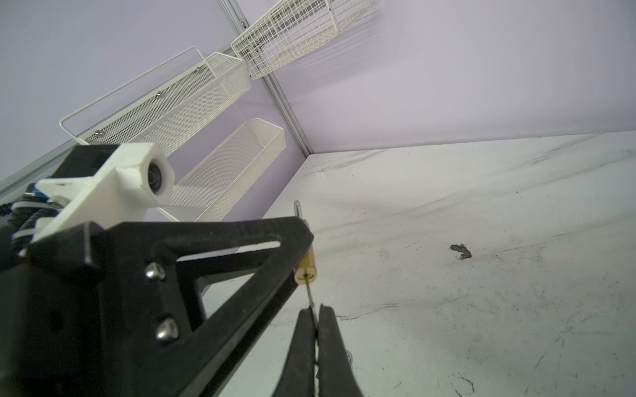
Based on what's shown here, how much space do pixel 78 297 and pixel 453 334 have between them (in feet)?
1.20

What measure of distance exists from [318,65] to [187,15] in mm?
341

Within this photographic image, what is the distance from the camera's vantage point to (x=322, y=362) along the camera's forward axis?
0.07 meters

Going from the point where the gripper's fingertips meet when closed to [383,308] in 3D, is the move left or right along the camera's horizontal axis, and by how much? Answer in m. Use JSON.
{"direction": "right", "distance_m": 0.111}

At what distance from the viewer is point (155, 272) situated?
3.23 inches

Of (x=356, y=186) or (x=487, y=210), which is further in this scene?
(x=356, y=186)

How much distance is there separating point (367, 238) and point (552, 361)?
275mm

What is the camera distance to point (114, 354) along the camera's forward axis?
2.60 inches

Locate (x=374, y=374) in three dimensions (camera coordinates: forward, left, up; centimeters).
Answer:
(30.0, -8.1, -23.0)

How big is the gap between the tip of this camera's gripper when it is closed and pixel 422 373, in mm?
281

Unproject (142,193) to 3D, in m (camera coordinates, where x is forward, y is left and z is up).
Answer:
(0.126, 0.097, -0.001)

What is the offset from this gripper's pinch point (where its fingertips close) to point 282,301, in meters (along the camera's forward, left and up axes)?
(0.010, 0.014, 0.002)

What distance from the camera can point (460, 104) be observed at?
48.8 cm

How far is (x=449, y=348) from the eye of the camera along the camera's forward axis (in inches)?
11.13

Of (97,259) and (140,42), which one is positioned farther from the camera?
(140,42)

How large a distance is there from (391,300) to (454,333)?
0.09m

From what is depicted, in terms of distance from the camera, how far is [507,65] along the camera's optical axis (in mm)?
405

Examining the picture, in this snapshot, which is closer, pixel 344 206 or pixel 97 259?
pixel 97 259

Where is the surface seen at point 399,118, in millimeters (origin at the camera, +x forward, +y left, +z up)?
(589, -226, 182)

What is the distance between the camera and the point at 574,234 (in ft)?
0.99

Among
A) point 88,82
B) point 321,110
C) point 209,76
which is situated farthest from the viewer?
point 321,110

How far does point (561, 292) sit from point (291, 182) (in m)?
0.64

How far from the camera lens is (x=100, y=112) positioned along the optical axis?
1.440ft

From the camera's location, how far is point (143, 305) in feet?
0.24

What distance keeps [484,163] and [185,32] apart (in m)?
0.74

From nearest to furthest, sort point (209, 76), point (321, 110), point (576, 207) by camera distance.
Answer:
point (576, 207) < point (209, 76) < point (321, 110)

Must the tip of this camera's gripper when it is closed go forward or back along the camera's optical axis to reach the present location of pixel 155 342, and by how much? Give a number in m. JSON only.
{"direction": "back", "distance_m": 0.025}
